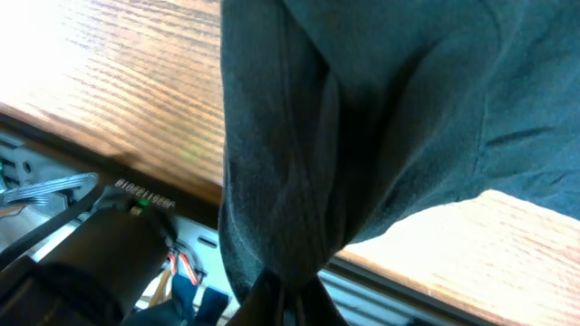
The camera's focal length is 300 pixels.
From this vantage point, how far off is the spot at (x=401, y=151) (cm)?
=> 15.9
What's the camera's distance to the spot at (x=187, y=153) (cm)?
=> 21.7
How far away from the viewer does the spot at (x=33, y=23) sit (cm)?
=> 18.6
How far back from the lens is the spot at (x=380, y=233) (cm)?
=> 20.1
Need the closer of the spot at (x=475, y=294) and the spot at (x=508, y=165) to the camera.
=> spot at (x=508, y=165)
